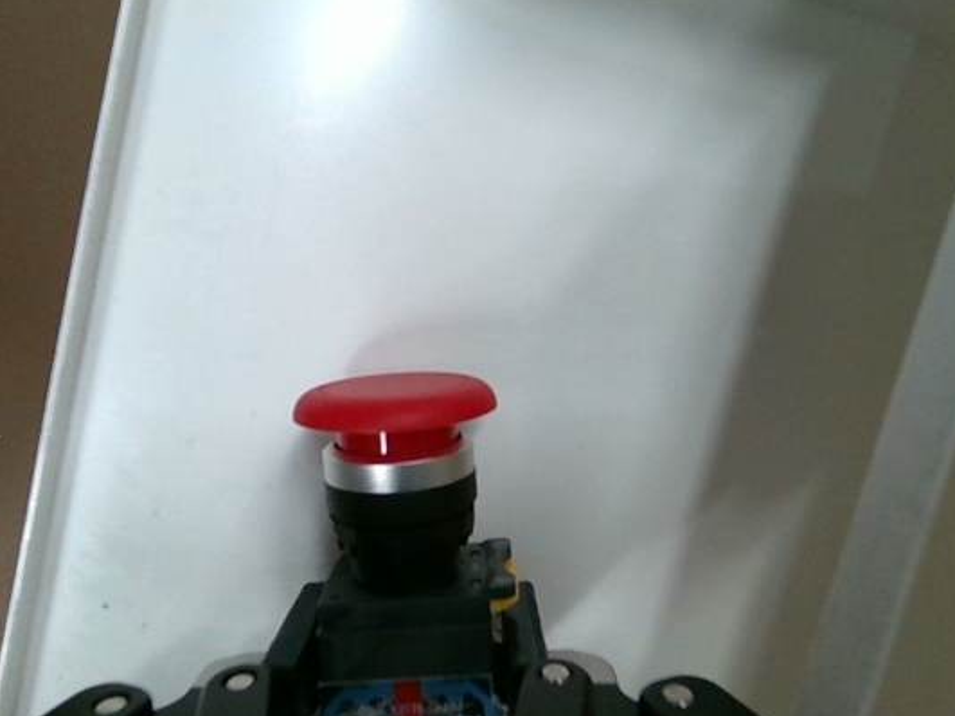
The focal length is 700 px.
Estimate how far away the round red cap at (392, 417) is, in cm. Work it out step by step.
True size ≈ 3.7 cm
Opposite edges: (299, 423), (490, 411)
Size in pixels = √((490 − 299)² + (423 − 411)²) = 191 px
Depth = focal length × true size / size in pixels = 700 × 3.7 / 191 = 13.6 cm
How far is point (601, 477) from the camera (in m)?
0.166
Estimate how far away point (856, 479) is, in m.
0.172
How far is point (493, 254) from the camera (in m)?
0.156
